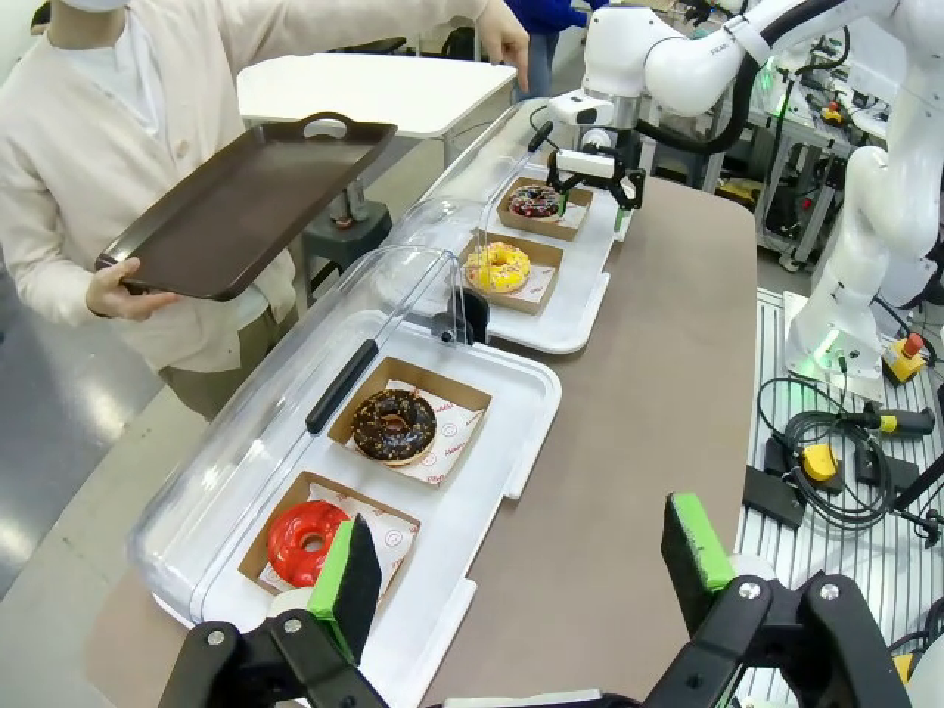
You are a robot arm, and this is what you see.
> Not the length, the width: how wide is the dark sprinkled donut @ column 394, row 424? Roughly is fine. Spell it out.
ninety-one millimetres
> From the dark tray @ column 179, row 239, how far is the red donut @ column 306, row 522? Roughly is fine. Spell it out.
three hundred fifty-eight millimetres
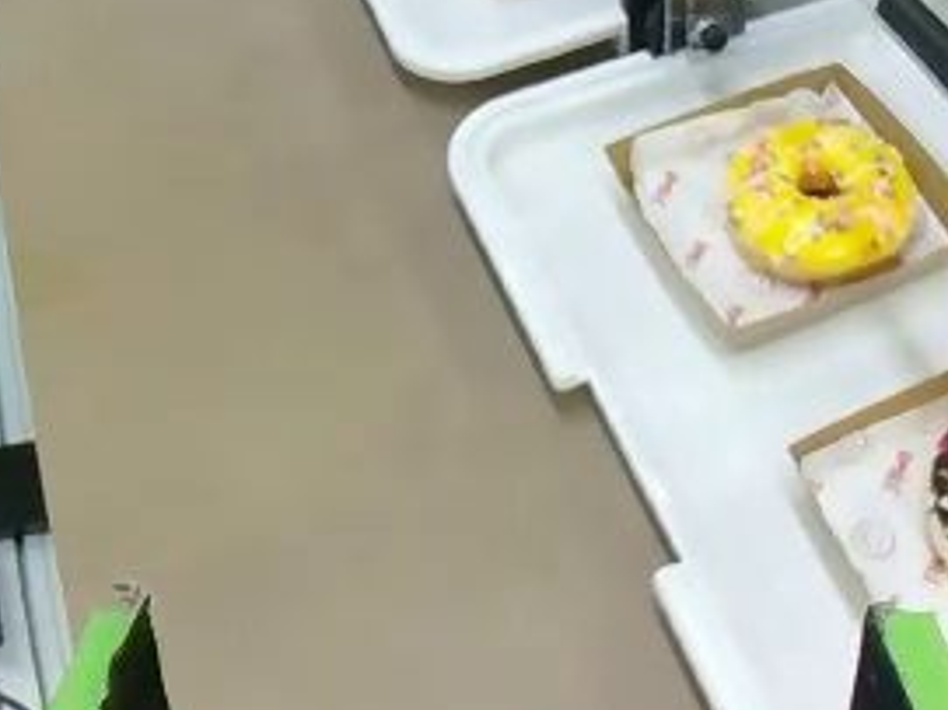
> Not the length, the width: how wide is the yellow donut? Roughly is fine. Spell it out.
ninety millimetres
